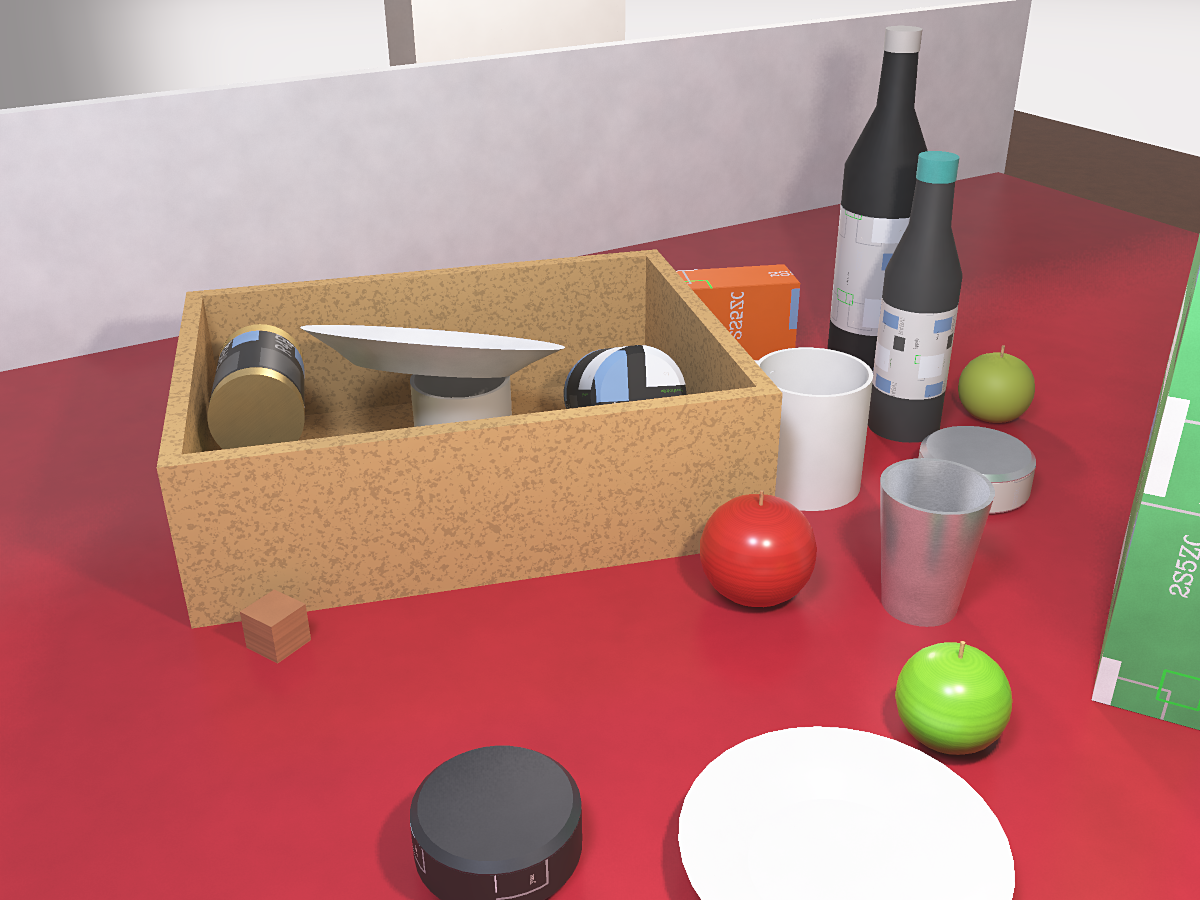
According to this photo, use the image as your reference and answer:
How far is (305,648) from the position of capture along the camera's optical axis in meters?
0.742

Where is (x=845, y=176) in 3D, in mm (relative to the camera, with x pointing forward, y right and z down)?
(1033, 216, -241)

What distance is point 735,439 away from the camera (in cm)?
79.4

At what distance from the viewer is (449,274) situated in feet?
3.253

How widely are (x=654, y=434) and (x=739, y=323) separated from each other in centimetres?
32.2

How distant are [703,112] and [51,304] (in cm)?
74.6

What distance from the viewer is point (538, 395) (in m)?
1.051

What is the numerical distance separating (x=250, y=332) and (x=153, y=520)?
0.520ft

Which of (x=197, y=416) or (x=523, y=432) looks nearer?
(x=523, y=432)

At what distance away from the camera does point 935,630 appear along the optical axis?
75.3 centimetres

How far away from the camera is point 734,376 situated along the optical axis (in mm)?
836

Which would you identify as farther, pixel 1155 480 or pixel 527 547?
pixel 527 547

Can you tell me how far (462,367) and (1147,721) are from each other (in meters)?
0.477

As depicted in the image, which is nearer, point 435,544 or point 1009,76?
point 435,544

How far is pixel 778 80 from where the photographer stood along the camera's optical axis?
4.668 ft

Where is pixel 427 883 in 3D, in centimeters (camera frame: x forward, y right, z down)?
(56.9, -8.4, 21.0)

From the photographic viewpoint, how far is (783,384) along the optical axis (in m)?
0.920

